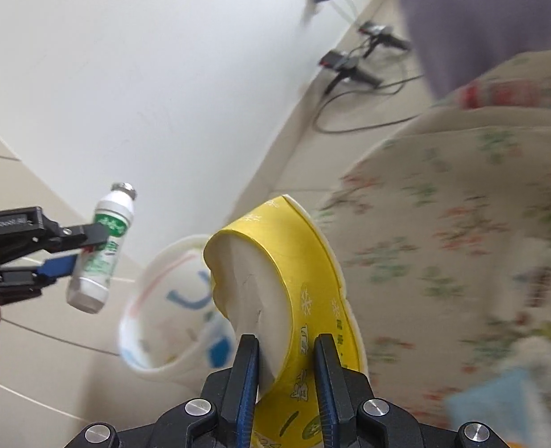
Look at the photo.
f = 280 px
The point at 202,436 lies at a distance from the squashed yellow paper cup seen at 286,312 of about 5.8 cm.
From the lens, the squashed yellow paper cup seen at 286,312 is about 11.1 cm away.
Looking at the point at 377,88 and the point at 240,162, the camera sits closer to the point at 240,162.
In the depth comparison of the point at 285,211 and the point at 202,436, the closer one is the point at 202,436.
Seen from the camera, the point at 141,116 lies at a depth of 58.0 cm.
